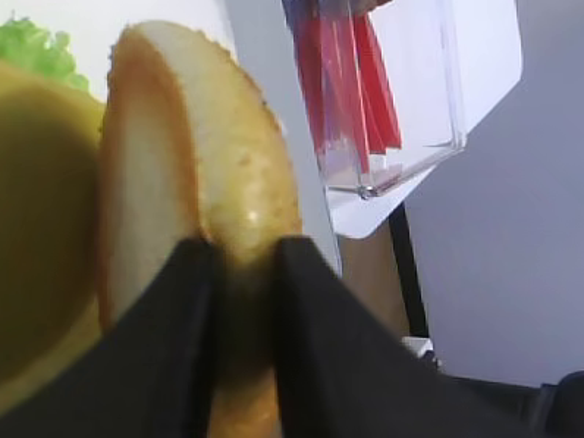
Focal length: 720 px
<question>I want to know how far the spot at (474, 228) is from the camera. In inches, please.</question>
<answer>From the lens, the spot at (474, 228) is about 77.1 in away.</answer>
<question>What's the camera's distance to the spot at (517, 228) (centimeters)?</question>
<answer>Relative to the camera, the spot at (517, 228) sits at a depth of 189.2 cm.</answer>
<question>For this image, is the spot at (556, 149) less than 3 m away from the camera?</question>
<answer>yes</answer>
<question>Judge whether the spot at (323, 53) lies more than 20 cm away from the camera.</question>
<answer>yes</answer>
